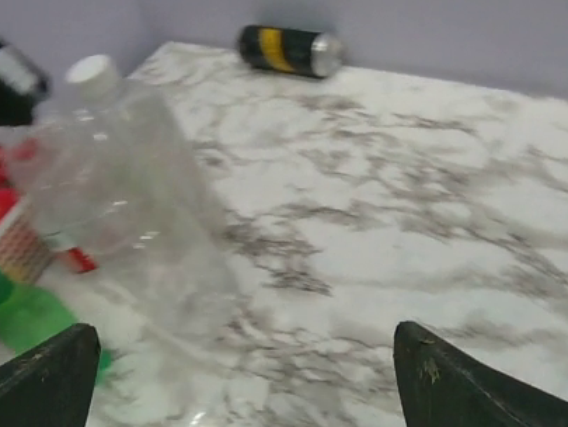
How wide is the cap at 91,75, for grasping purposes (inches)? Roughly 1.5 inches
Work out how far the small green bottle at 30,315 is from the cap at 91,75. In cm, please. Roughly 20.7 centimetres
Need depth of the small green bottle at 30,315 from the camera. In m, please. Roughly 0.465 metres
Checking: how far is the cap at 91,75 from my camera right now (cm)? Roughly 45.0 centimetres
